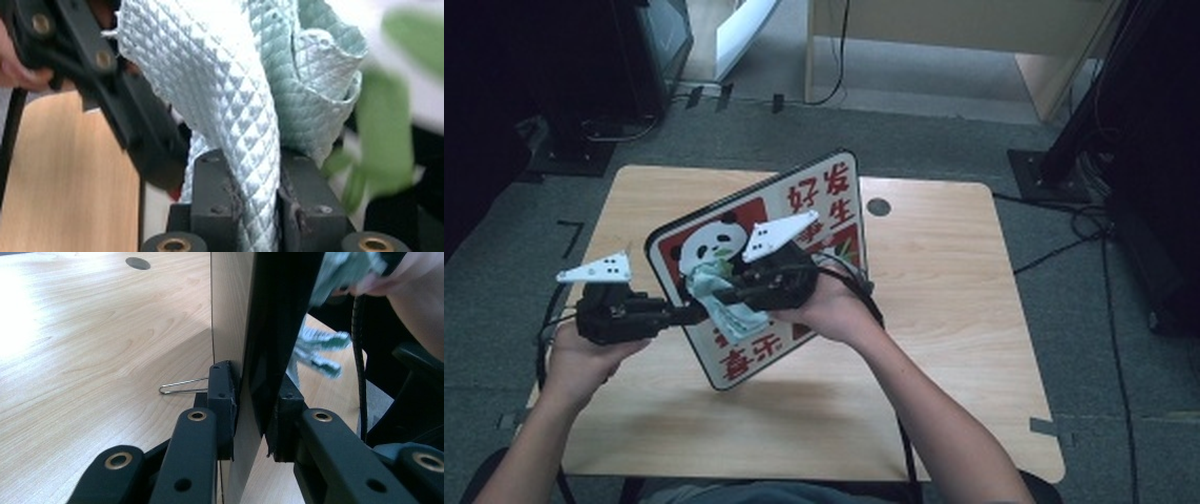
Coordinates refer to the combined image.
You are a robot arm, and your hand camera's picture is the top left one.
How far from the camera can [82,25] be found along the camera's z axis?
14.1 cm

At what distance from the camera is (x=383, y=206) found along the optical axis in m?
0.086

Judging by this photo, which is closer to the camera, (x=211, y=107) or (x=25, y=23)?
(x=211, y=107)

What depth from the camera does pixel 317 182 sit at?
0.272ft

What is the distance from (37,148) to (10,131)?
0.106 ft

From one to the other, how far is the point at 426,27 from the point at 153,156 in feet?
0.283

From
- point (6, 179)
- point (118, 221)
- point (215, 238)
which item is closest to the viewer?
point (215, 238)

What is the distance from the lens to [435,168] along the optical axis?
8.1cm

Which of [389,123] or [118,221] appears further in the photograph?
[118,221]

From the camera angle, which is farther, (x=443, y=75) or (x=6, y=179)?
(x=6, y=179)

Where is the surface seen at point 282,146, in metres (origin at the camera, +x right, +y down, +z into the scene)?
(0.014, 0.005, 0.096)

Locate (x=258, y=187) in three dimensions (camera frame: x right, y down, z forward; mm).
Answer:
(7, 13, 83)

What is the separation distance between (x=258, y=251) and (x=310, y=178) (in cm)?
1.9

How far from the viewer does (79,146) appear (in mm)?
381

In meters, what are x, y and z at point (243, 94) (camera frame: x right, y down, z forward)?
(0.004, -0.006, 0.082)

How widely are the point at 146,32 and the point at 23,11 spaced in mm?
70

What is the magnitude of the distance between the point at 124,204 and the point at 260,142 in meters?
0.272

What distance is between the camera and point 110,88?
0.137m

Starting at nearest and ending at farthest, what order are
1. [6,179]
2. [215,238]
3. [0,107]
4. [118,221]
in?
[215,238], [118,221], [6,179], [0,107]

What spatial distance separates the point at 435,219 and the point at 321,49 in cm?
4.3

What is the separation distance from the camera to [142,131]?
5.23 inches

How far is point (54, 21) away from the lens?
13.9 centimetres

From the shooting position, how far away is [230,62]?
0.262 feet
